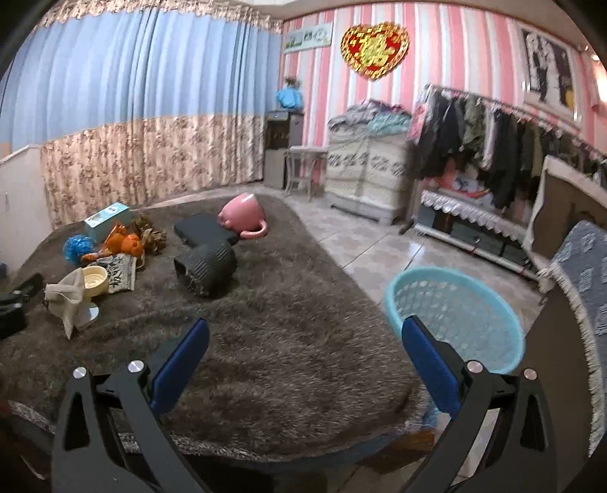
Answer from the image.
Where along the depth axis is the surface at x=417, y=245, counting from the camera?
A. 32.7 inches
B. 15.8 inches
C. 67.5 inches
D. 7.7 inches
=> C. 67.5 inches
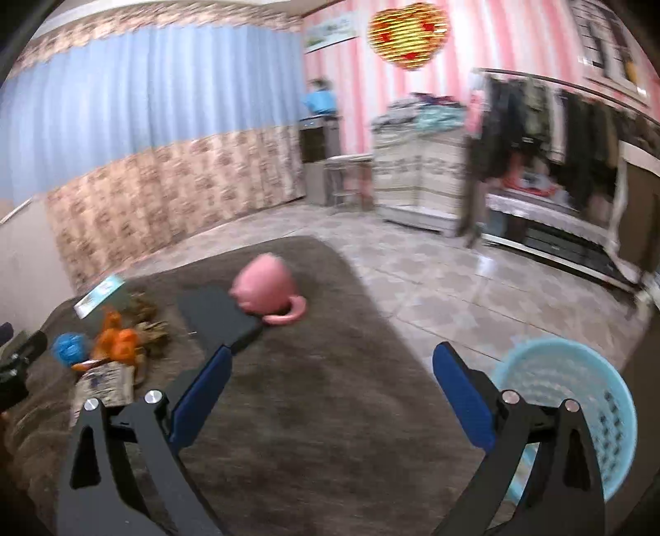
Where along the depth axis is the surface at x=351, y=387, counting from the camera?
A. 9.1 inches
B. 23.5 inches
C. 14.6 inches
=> A. 9.1 inches
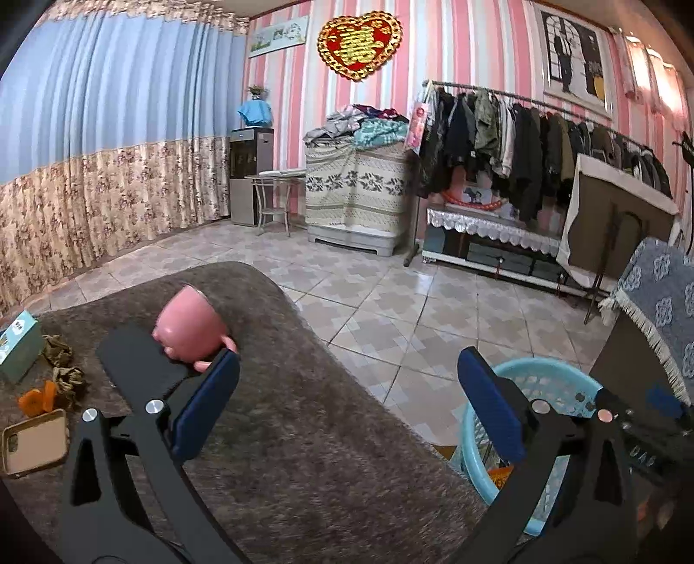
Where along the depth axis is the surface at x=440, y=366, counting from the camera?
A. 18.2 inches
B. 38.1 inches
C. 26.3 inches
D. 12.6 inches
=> B. 38.1 inches
